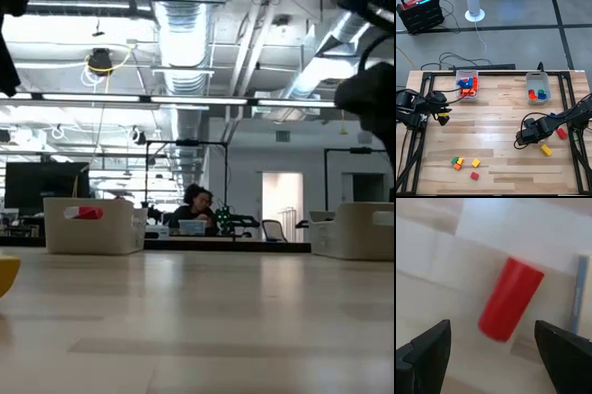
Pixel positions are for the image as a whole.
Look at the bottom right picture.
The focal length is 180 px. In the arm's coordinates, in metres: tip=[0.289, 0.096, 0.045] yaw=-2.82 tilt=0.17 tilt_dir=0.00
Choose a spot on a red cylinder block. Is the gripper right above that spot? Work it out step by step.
Red cylinder block: at (511, 300)
Spot straight below the gripper: (498, 310)
Error right in the picture: about 0.009 m
Error up in the picture: about 0.009 m
Picture right, in the arm's axes = (cos(yaw), sin(yaw)) = (cos(-2.82), sin(-2.82)) = (-0.949, -0.316)
Picture up, in the arm's axes = (-sin(yaw), cos(yaw)) = (0.316, -0.949)
Move = error right * picture right + error up * picture up = 0.009 * (-0.949, -0.316) + 0.009 * (0.316, -0.949) = (-0.006, -0.011) m
Target = tip + move = (0.289, 0.096) + (-0.006, -0.011) = (0.283, 0.085) m
Distance to move = sqrt((-0.006)^2 + (-0.011)^2) = 0.013 m
Lined up (within 0.02 m)? 0.013 < 0.02, so yes
